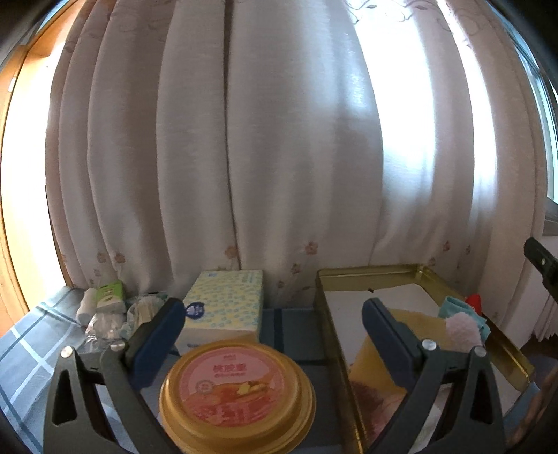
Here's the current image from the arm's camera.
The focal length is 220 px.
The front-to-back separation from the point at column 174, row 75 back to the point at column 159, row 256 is 98 millimetres.
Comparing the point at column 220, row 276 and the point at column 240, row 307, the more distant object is the point at column 220, row 276.
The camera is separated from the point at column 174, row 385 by 113 millimetres.
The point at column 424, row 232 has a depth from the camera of 262 millimetres.
